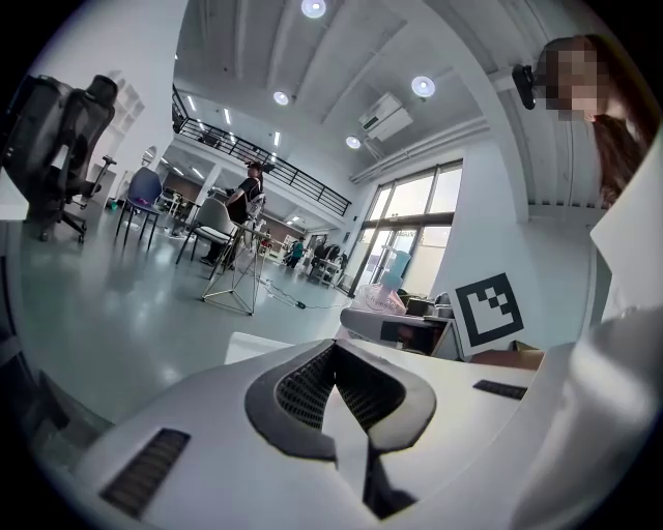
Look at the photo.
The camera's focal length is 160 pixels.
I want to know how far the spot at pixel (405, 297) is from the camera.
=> It's 139.6 centimeters away.
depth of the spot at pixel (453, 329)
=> 11.4 centimeters.
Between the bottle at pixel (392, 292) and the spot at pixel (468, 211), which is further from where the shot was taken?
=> It's the spot at pixel (468, 211).
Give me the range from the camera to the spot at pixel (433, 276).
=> The spot at pixel (433, 276) sits about 279.8 centimeters away.
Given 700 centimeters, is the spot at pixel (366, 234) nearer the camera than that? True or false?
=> true
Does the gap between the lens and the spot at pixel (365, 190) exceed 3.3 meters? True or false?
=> true
